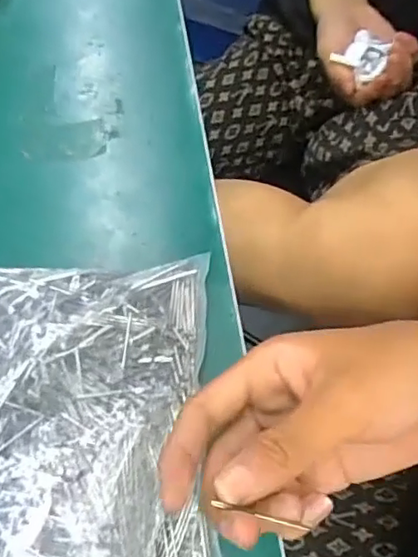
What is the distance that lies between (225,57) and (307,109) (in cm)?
12.7

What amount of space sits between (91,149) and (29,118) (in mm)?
48

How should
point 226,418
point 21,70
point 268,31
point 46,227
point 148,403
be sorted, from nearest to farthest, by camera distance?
point 226,418
point 148,403
point 46,227
point 21,70
point 268,31

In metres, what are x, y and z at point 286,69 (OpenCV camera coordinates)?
(0.085, -0.228, 0.649)

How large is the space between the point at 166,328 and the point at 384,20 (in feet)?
1.378

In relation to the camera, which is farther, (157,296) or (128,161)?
(128,161)

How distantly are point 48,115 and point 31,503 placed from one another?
0.250m

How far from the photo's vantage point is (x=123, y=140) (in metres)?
0.394

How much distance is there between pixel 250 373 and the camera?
0.823 feet

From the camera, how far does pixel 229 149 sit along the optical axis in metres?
0.657

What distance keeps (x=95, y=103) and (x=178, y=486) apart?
28.0 cm

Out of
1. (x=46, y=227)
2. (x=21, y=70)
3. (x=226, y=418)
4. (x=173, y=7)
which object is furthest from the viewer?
(x=173, y=7)

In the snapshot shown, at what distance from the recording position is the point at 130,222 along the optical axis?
1.221ft

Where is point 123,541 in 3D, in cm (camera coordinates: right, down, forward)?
(-4.0, 12.4, 27.5)

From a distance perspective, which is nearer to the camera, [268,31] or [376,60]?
[376,60]

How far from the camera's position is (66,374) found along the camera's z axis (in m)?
0.294

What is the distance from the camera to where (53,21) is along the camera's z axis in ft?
1.457

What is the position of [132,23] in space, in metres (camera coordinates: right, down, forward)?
(-0.058, -0.193, 0.453)

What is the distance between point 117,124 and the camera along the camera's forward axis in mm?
401

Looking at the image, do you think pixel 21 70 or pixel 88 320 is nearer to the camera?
pixel 88 320

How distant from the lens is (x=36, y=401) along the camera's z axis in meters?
0.282

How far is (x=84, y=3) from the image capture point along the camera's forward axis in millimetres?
454

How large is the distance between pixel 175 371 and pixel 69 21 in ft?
0.946
